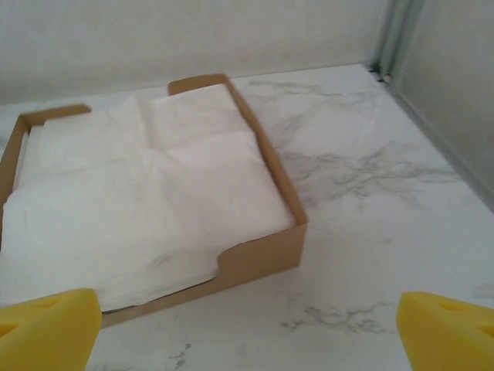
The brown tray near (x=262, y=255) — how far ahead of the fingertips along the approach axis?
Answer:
9.5cm
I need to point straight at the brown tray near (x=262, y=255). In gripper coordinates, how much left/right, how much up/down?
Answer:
0.9cm right / 5.7cm down
